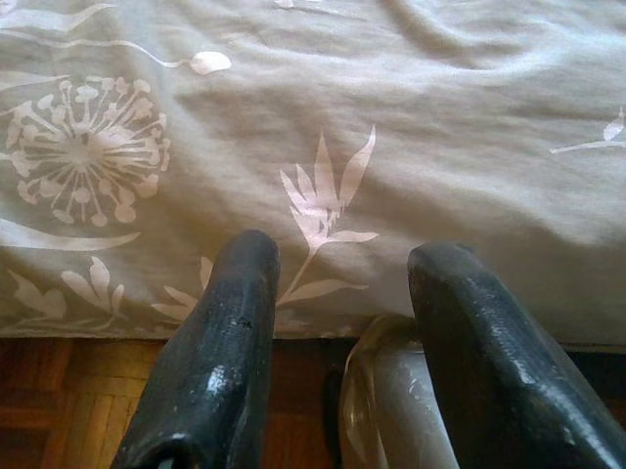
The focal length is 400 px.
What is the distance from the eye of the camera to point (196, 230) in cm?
20.5

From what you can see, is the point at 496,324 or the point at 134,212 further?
the point at 134,212

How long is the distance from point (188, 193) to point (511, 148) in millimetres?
168

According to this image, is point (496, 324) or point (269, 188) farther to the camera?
point (269, 188)

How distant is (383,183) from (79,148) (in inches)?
6.13

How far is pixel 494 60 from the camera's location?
0.220 m

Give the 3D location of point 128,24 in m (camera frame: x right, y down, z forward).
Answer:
(-0.103, -0.118, 0.219)

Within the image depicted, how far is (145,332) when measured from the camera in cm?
23.9

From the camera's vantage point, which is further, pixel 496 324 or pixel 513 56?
pixel 513 56

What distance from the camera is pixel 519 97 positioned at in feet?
0.694

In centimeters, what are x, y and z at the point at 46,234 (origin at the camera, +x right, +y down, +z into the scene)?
(-13.9, -0.2, 20.6)

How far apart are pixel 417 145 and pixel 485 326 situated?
15.4cm

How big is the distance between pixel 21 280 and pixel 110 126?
98 mm

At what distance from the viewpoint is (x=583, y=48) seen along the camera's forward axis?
225 millimetres

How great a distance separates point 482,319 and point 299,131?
0.522 ft

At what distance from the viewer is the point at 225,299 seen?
0.222ft

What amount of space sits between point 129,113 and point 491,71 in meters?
0.196

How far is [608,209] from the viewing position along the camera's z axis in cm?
19.3

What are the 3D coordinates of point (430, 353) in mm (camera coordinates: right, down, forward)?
(27, 27, 91)

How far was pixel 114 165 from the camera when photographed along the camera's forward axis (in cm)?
20.2

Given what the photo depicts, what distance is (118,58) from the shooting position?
212 mm
